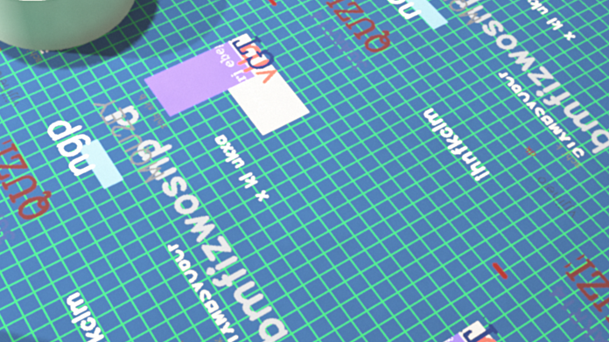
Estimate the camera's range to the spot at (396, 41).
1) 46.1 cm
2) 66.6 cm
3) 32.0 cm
2)
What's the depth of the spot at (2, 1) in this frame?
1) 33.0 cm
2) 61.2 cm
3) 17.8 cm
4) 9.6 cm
2)
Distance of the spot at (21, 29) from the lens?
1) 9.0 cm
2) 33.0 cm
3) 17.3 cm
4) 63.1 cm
4)
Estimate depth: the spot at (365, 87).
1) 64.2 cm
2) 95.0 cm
1)
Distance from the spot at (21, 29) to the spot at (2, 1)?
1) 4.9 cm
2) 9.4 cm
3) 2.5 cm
3)
